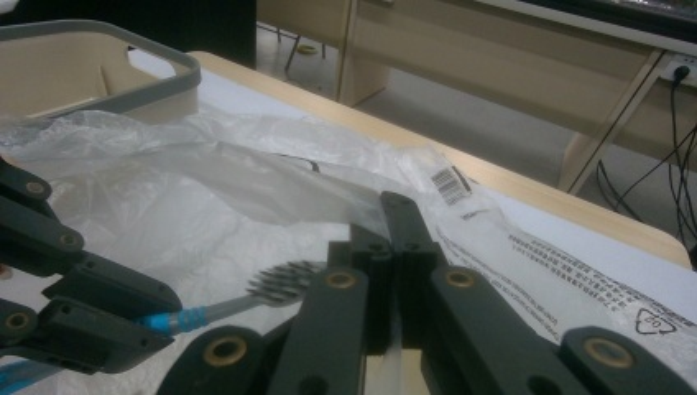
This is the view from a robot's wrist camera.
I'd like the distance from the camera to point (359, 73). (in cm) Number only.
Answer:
199.5
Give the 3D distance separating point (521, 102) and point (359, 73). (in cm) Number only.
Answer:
88.1
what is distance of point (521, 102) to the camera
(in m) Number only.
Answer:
1.516
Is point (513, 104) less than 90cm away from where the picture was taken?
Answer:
no
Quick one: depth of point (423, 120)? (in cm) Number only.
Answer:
211.6
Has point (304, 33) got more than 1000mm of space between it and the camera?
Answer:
yes
